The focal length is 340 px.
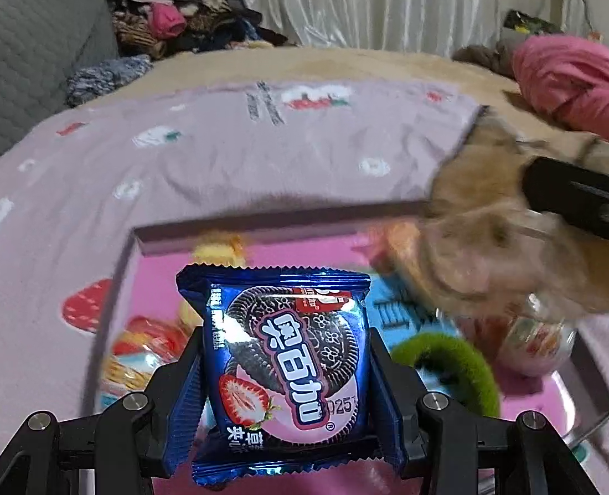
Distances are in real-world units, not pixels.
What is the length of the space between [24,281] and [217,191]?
0.210m

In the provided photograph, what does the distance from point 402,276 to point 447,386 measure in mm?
87

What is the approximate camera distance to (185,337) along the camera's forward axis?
0.183 meters

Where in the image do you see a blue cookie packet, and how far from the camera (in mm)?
[289,355], 95 mm

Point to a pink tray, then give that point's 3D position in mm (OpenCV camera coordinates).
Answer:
[140,266], at (-131, 15, 252)

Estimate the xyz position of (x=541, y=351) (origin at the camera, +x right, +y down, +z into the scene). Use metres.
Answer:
(0.137, 0.060, 0.157)

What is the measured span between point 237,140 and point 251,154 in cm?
4.9

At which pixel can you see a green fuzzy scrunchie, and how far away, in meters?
(455, 360), 0.178 meters

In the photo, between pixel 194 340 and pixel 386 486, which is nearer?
pixel 194 340

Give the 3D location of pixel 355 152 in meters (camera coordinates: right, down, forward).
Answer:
(0.062, -0.113, 0.395)

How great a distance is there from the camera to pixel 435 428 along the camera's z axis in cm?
7.0

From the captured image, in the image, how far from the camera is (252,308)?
4.00 inches

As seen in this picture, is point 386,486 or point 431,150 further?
point 431,150

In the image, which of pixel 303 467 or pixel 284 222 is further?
pixel 284 222

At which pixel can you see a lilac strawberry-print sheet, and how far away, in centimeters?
(240,155), 39.0 centimeters

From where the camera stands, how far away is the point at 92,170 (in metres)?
0.375

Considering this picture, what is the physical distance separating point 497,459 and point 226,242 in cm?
21.8

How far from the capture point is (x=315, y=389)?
0.091m

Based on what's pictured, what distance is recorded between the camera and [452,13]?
6.852 ft

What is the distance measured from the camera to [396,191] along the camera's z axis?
0.332 meters

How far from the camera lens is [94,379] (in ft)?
0.524
